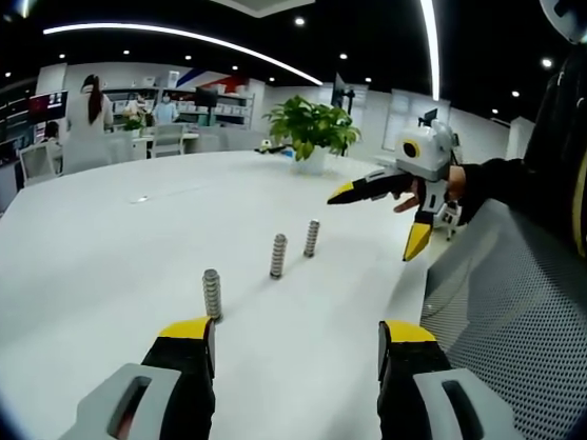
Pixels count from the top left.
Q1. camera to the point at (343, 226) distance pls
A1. Estimated at 45.9 centimetres.

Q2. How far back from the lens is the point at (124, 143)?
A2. Looks like 94.5 centimetres.

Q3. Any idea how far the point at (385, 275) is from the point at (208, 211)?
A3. Roughly 35.6 centimetres in a straight line.

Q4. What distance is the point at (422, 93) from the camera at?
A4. That's 417.0 centimetres.

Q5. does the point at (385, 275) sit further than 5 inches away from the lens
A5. yes

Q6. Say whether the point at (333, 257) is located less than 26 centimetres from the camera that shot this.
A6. no

